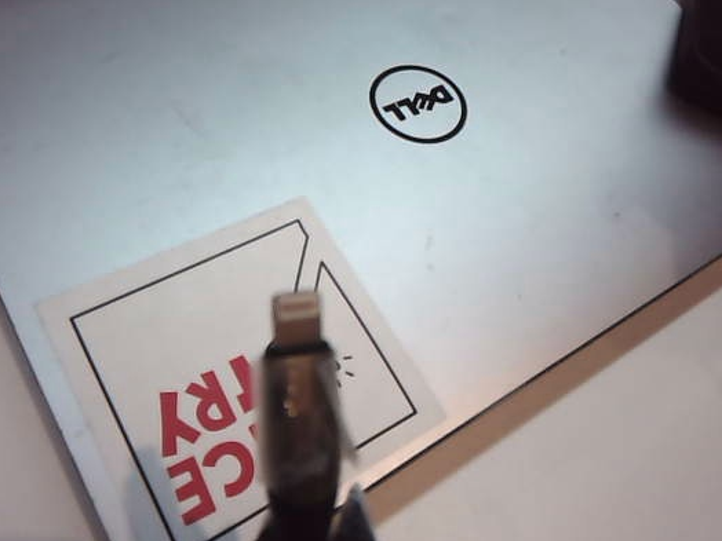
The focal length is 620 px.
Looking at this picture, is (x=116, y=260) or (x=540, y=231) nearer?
(x=116, y=260)

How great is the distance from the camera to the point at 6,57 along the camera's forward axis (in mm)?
230

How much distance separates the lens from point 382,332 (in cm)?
20.3

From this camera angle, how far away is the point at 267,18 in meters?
0.26

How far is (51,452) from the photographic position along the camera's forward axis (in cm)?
18.9

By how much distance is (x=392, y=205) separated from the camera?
22.7 cm

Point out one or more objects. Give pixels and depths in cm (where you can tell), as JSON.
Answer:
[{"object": "closed silver Dell laptop", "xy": [273, 110], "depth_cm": 23.8}, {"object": "silvery plug", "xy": [298, 311]}]

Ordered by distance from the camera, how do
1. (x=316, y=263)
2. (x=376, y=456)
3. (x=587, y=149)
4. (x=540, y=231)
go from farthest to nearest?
(x=587, y=149) → (x=540, y=231) → (x=316, y=263) → (x=376, y=456)

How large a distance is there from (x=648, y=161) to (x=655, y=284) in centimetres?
5.8

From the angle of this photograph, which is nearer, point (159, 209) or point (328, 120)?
point (159, 209)

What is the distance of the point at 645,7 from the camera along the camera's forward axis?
0.30 meters

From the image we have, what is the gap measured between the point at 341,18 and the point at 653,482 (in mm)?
217

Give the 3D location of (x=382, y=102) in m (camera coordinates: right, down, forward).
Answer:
(0.009, -0.067, 0.249)

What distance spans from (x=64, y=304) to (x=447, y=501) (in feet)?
0.43

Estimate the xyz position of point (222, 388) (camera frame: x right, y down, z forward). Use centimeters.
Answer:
(-4.1, 3.5, 18.7)

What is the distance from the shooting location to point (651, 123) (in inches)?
10.54

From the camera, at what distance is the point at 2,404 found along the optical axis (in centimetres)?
19.4

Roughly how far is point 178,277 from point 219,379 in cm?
3.7
